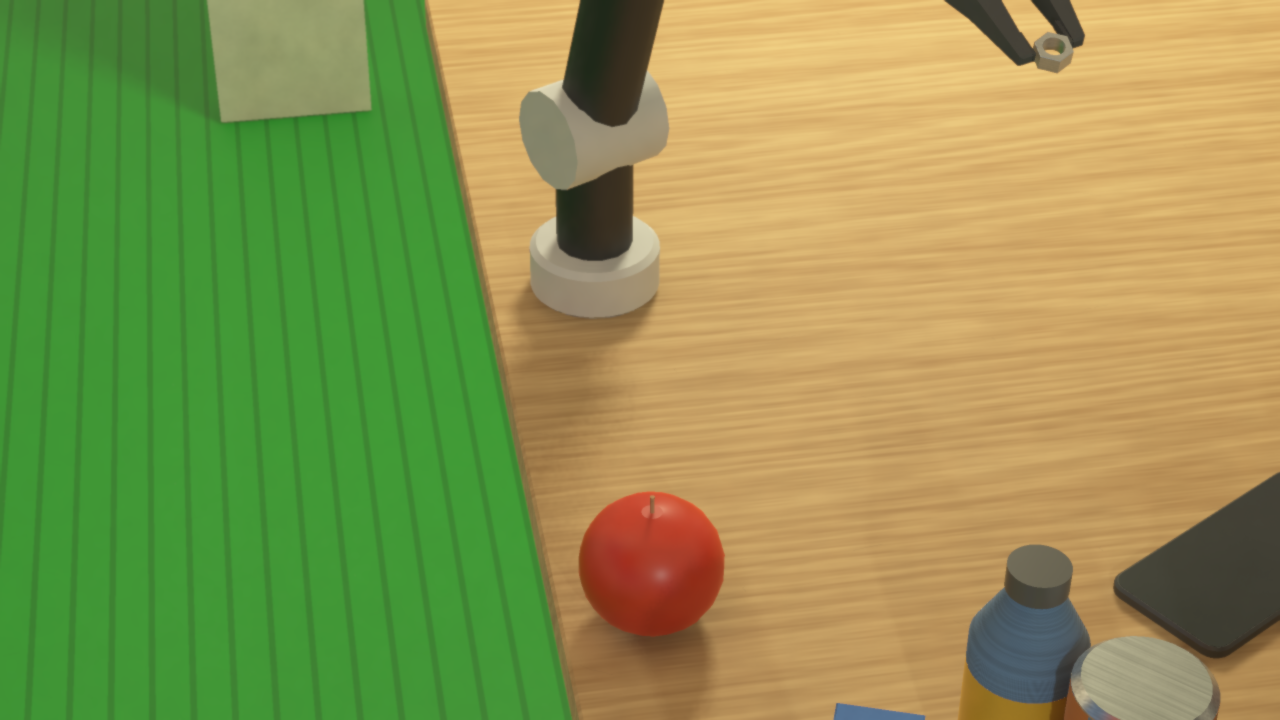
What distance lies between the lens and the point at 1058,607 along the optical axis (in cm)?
105.7

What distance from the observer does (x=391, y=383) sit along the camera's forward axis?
8.553 ft

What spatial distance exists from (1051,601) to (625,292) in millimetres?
476

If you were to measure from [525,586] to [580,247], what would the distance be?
0.934m

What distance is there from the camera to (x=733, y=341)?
1.447m

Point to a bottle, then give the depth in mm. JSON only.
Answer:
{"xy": [1024, 642], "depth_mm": 1058}

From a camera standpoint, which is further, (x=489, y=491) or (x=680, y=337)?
(x=489, y=491)

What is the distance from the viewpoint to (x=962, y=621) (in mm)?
1241

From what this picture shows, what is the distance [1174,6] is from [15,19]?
199.2 centimetres

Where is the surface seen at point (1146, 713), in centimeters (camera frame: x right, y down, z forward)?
(22.2, 15.5, 101.5)

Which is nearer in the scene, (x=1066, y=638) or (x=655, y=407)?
(x=1066, y=638)

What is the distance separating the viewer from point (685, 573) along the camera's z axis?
1.189m

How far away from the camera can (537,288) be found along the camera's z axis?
4.834 ft

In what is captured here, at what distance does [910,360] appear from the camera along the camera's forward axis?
143.2cm

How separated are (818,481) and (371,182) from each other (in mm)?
1701

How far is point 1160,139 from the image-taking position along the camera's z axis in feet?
5.410

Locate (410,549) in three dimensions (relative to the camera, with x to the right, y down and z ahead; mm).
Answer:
(-236, 195, 2378)

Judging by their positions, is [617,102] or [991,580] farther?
[617,102]
